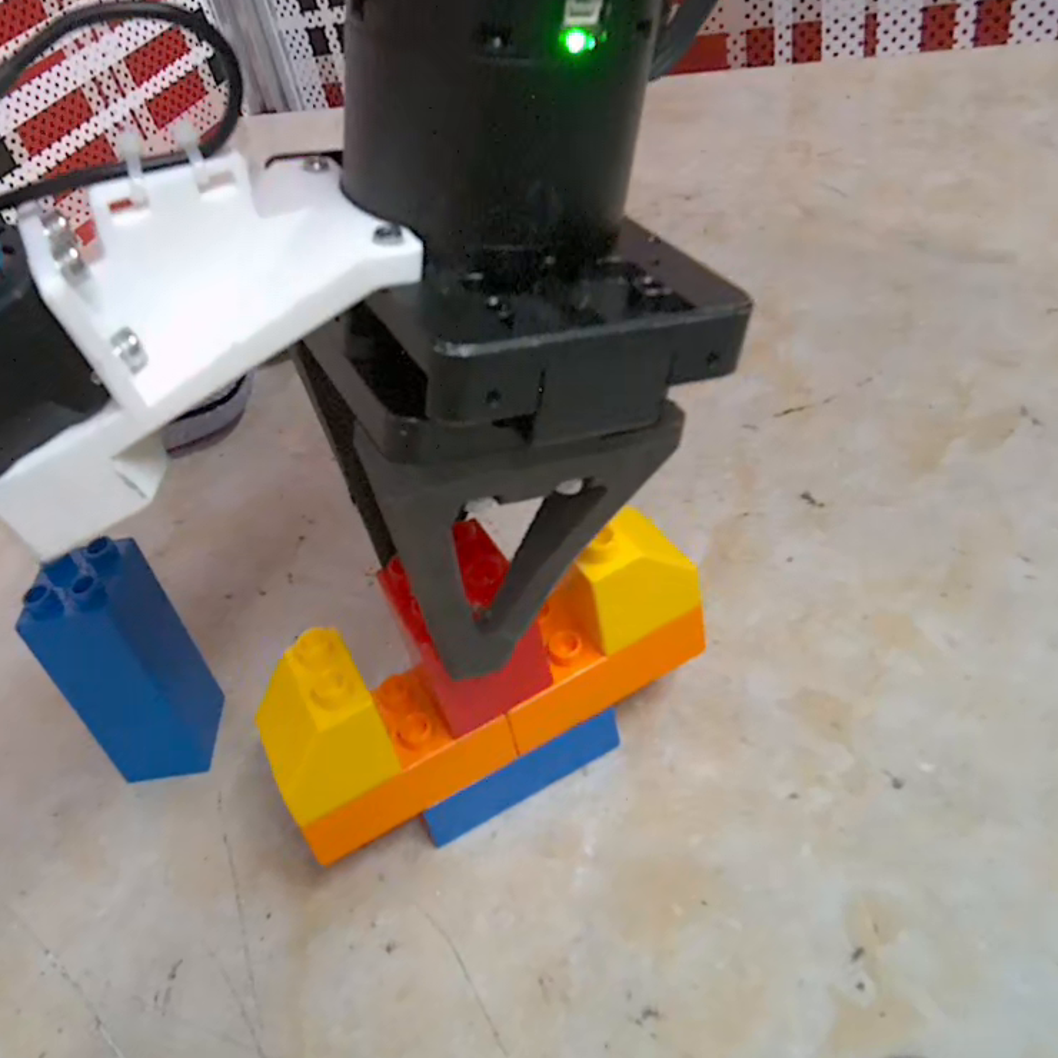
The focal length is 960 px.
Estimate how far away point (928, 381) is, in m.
0.368
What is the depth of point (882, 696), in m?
0.282
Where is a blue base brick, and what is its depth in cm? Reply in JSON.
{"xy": [103, 629], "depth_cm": 29.2}
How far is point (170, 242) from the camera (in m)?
0.177
